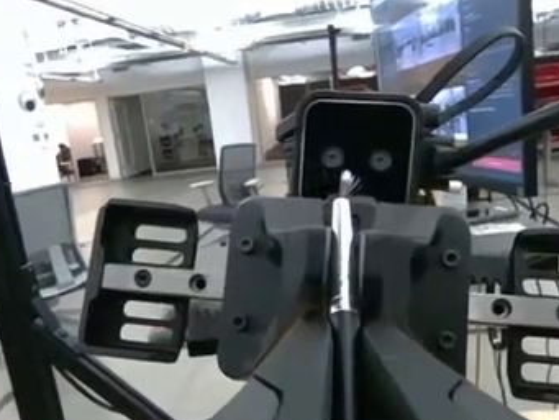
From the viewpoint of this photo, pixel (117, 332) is 19.3 centimeters away.
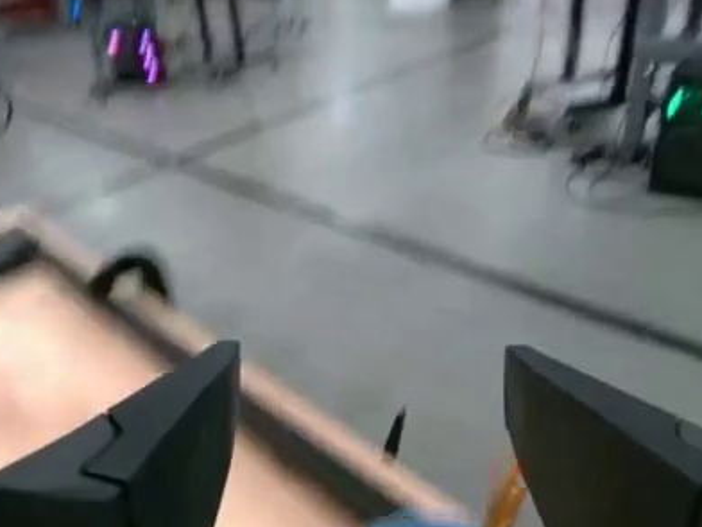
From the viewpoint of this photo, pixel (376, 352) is 181.2 centimeters away.
